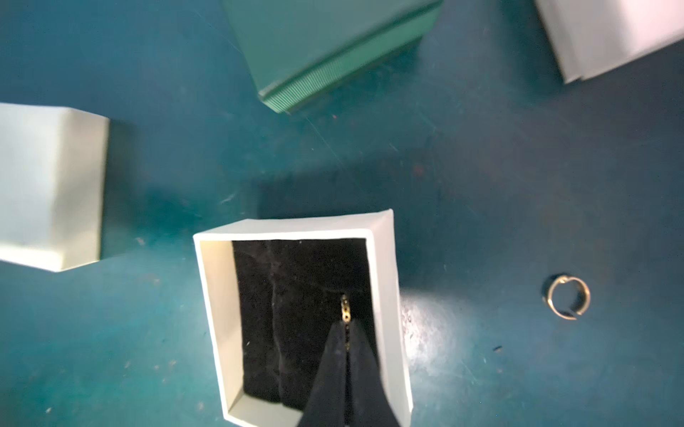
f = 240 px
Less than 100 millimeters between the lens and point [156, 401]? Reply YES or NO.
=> NO
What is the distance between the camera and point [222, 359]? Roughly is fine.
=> 11 centimeters
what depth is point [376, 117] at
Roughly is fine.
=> 13 centimeters
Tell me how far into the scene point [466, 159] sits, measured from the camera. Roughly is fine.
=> 13 centimeters
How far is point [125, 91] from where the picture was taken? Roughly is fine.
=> 15 centimeters
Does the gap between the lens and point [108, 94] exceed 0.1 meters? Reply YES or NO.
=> YES
